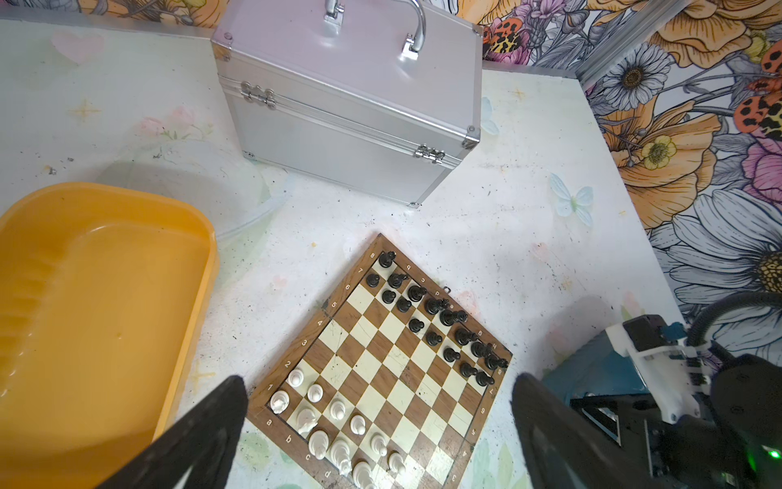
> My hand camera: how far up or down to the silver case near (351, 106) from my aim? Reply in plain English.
The up/down move of the end effector in its own frame that lines it up with the silver case near (351, 106) is 7.3 cm up.
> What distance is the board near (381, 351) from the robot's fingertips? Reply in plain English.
The gap between the jaw tips and the board near (381, 351) is about 24.5 cm.
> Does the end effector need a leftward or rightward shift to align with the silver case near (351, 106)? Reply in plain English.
Relative to the gripper, the silver case near (351, 106) is on the left.
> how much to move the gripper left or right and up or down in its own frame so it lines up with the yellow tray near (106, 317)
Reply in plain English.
The sideways and vertical offset from the gripper's axis to the yellow tray near (106, 317) is 27.2 cm left and 10.4 cm down.
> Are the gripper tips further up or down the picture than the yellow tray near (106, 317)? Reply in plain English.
In the picture, the gripper tips appear further down.
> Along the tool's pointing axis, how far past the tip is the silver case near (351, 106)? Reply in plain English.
The along-axis distance from the fingertips to the silver case near (351, 106) works out to 22.2 cm.
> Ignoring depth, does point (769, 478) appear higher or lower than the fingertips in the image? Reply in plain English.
In the image, point (769, 478) appears lower than the fingertips.
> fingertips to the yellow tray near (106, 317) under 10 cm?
No.
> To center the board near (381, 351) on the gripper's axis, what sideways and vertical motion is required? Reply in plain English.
The sideways and vertical offset from the gripper's axis to the board near (381, 351) is 0.2 cm right and 17.4 cm down.
